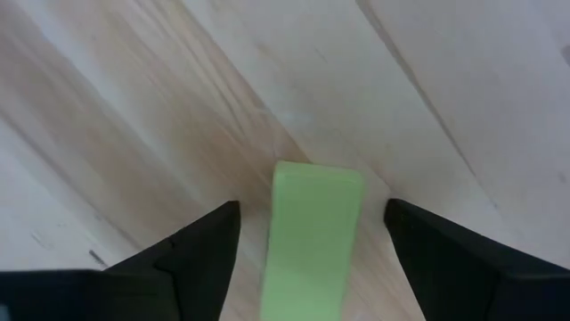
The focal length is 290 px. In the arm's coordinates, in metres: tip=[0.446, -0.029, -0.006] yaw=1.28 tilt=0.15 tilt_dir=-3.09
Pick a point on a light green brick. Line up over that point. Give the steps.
Light green brick: pixel (311, 236)
Spot straight below the gripper: (314, 213)
Error right in the picture ≈ -0.001 m
Error up in the picture ≈ -0.007 m
Picture right, in the arm's axes = (cos(yaw), sin(yaw)) = (cos(1.28), sin(1.28)) = (0.287, 0.958)
Picture up, in the arm's axes = (-sin(yaw), cos(yaw)) = (-0.958, 0.287)
Move = error right × picture right + error up × picture up = -0.001 × (0.287, 0.958) + (-0.007) × (-0.958, 0.287) = (0.006, -0.003) m
Target = tip + move = (0.446, -0.029) + (0.006, -0.003) = (0.452, -0.032) m
Distance to move = √(0.006² + (-0.003)²) = 0.007 m
Lined up before moving (within 0.02 m)? 0.007 < 0.02, so yes
